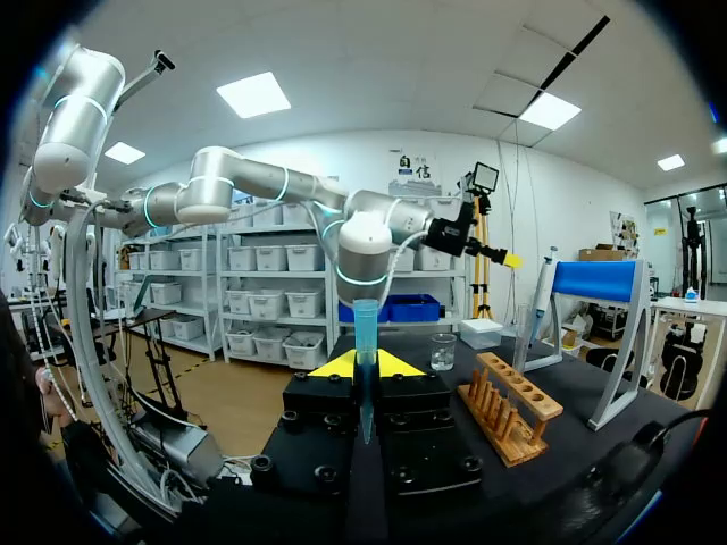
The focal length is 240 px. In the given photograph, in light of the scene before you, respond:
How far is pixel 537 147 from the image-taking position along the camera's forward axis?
2.42m

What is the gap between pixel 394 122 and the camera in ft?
7.80

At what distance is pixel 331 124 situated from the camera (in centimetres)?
241.7

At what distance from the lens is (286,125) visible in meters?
2.34

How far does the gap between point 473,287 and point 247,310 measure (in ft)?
6.69

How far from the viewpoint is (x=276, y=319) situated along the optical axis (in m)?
1.95

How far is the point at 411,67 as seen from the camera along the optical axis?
1.47 metres

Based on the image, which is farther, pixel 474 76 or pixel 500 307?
pixel 500 307

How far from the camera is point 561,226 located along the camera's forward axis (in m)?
2.46

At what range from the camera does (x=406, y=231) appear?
46.9cm

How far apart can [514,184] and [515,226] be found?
544mm

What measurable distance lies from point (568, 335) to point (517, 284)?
98.9cm

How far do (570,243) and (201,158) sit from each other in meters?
3.81

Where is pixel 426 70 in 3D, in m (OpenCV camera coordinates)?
(0.492, -1.644, 1.490)

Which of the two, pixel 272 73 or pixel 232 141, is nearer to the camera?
pixel 272 73

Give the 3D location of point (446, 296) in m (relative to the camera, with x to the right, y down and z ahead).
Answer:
(0.847, 0.341, 2.474)

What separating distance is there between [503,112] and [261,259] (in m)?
2.94

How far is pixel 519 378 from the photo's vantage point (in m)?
0.29

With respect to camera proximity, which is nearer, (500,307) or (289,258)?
(289,258)

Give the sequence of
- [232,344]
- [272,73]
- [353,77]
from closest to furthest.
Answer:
[272,73] < [353,77] < [232,344]

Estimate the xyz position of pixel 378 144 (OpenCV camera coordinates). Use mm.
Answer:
(122, -1402, 2545)

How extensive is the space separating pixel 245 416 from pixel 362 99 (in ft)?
9.44

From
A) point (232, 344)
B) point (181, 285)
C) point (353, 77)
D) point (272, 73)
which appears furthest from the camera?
point (181, 285)
